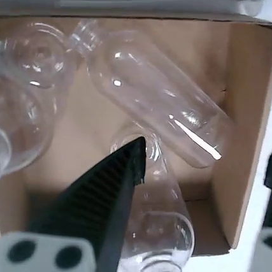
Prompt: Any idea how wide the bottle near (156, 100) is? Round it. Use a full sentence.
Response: The real-world width of the bottle near (156, 100) is close to 2 inches.

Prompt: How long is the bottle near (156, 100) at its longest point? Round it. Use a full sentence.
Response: The estimate for the length of the bottle near (156, 100) is 5 inches.

